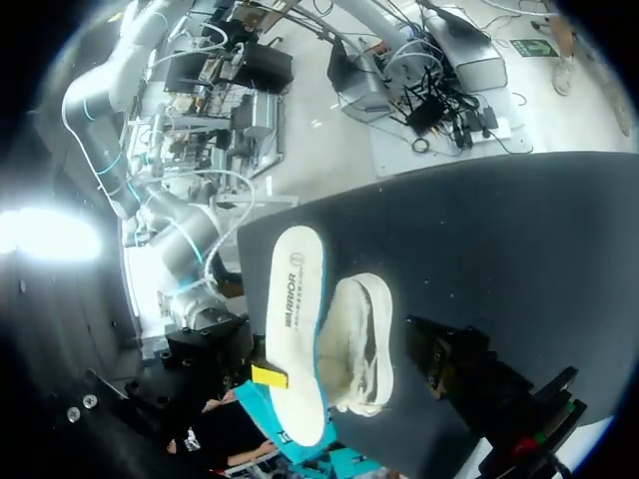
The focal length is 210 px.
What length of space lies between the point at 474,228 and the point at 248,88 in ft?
7.20

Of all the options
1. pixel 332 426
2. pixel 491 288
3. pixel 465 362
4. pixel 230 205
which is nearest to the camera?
pixel 465 362

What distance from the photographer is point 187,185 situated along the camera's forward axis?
319.6 cm

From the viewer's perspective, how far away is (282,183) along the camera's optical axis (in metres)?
1.73

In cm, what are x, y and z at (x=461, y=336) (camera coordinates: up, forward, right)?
(-3.7, 6.5, 5.5)

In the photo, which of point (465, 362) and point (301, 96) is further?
point (301, 96)

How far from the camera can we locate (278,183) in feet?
5.78

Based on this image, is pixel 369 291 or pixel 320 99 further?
pixel 320 99

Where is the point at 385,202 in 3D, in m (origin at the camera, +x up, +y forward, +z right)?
(0.059, 0.279, 0.085)

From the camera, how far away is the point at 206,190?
1145 millimetres

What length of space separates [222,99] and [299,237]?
3051mm

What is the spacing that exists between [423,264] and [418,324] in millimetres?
175

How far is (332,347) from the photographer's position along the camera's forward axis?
0.29m

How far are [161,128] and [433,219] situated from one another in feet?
6.47

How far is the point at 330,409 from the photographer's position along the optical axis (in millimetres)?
418

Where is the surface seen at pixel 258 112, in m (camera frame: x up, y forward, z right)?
(1.162, 1.517, -0.579)

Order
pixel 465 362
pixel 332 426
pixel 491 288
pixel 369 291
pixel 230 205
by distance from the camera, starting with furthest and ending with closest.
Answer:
1. pixel 230 205
2. pixel 332 426
3. pixel 369 291
4. pixel 491 288
5. pixel 465 362

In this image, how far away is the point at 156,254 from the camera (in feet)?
0.90

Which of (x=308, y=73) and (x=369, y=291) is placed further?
(x=308, y=73)

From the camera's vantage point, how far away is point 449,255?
0.722ft

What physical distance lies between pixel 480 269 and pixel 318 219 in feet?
0.92

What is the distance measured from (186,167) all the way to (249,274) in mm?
3261

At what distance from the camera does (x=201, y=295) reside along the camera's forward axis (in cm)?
31.2
